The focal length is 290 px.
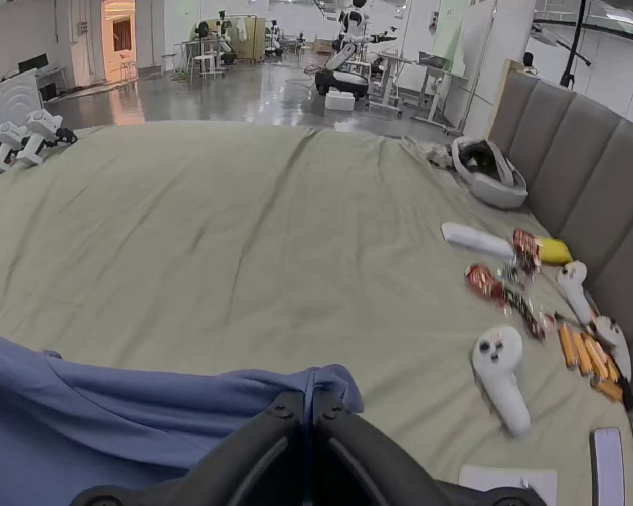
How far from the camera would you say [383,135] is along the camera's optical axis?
8.494 feet

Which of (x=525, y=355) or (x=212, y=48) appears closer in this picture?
(x=525, y=355)

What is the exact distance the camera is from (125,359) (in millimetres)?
251

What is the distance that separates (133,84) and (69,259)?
6.381 meters

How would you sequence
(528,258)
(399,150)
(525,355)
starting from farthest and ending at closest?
1. (399,150)
2. (528,258)
3. (525,355)

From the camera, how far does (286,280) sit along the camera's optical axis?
370 millimetres

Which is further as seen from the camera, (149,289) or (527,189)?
(527,189)

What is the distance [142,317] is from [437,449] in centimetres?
35.4

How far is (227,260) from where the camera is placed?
1.256ft

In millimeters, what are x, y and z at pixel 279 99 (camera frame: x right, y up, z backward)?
(-459, 1993, -3405)

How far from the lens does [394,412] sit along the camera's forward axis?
0.252 meters

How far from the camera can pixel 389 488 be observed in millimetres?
50

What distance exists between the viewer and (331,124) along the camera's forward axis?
265.5 cm

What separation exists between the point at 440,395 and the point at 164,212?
0.491 meters

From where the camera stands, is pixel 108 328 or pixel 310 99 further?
pixel 310 99

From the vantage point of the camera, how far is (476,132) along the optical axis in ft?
8.323

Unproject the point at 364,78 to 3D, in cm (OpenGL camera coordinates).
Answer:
(65.5, 236.3, -344.9)

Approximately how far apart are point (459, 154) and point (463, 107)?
2966 millimetres

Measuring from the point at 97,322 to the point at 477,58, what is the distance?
376.1cm

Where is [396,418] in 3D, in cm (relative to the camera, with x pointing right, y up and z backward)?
(8.1, -16.2, -24.8)

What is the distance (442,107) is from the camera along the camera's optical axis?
3591 millimetres

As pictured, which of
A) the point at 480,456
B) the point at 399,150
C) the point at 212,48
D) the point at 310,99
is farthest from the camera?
the point at 212,48

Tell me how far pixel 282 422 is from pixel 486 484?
277 millimetres
